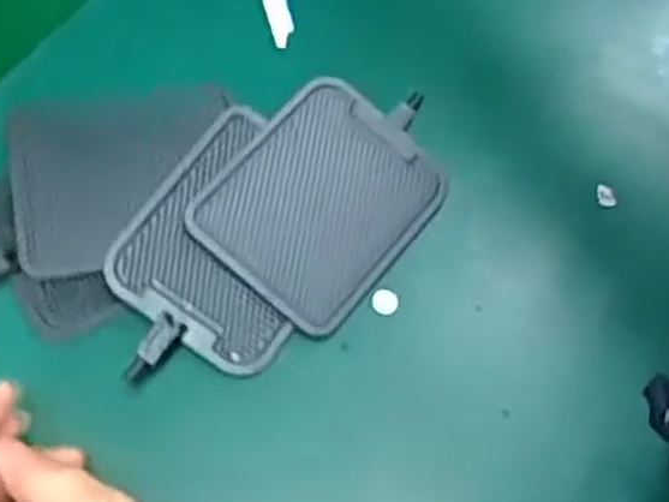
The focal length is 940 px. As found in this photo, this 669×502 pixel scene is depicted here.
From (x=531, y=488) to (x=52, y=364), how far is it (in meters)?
0.200

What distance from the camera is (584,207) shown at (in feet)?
1.497

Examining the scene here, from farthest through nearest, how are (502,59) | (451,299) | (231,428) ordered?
(502,59), (451,299), (231,428)

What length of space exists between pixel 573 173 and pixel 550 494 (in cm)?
16.4

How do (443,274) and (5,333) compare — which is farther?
(443,274)

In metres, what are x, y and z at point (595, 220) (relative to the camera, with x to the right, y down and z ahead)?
(0.126, -0.015, 0.453)

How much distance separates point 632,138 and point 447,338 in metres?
0.145

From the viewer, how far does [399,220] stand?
1.340 ft

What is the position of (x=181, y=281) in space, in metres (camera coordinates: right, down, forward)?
(-0.062, 0.013, 0.385)

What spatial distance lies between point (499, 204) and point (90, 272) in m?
0.195

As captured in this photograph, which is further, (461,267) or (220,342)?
(461,267)

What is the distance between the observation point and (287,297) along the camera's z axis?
0.391 meters

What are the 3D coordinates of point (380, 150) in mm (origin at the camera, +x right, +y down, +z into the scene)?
(20, -44, 416)

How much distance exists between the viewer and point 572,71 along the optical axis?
1.529ft

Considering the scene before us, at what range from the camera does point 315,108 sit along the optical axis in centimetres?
41.5

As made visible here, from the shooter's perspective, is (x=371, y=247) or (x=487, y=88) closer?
(x=371, y=247)

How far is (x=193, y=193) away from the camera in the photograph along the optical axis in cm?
39.4

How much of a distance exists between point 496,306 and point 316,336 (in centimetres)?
8.8

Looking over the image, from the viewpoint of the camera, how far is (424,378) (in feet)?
1.293

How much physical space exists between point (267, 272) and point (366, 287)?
43 millimetres

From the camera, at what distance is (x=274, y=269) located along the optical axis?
39.3 cm

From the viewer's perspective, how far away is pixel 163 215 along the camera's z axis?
391 millimetres

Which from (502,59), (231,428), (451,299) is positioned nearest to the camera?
(231,428)
